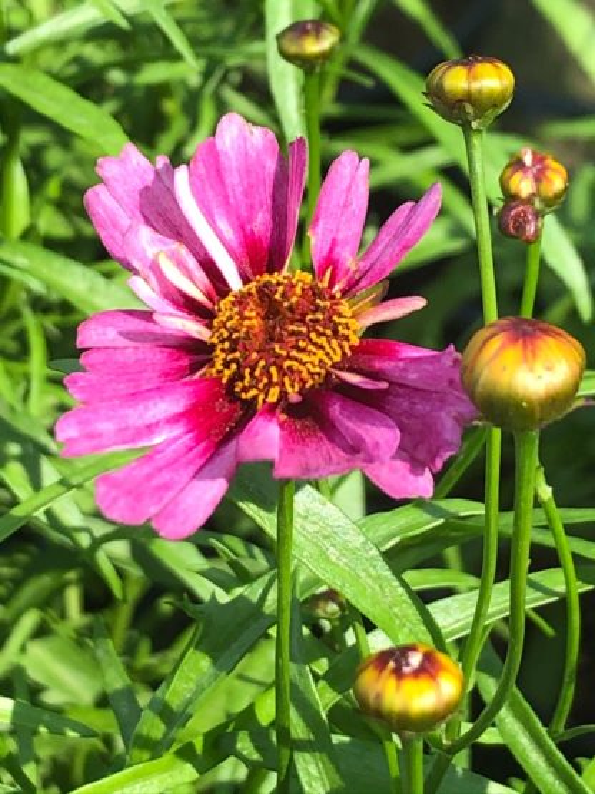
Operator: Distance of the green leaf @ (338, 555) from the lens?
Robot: Around 23.5cm
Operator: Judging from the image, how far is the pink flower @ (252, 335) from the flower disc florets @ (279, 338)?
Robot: Around 0.3cm
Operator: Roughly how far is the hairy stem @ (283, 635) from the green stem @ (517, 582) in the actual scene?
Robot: Around 2.4cm
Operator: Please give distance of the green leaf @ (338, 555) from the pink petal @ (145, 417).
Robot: Around 2.7cm
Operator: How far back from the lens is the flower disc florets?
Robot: Around 23.5cm
